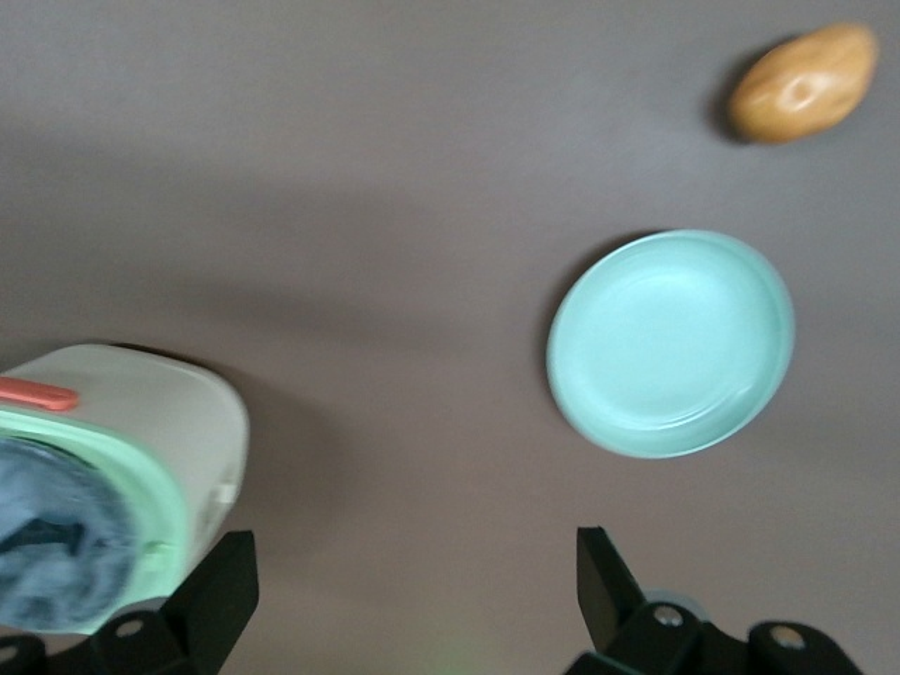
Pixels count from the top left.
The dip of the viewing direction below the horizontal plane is 73°.
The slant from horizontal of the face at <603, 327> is 5°.
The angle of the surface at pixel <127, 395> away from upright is 5°.
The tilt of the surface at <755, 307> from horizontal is 19°.
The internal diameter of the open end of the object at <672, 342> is 7.5 inches.
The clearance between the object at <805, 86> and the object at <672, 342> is 2.8 inches.
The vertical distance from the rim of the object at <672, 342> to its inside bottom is 0.6 inches.
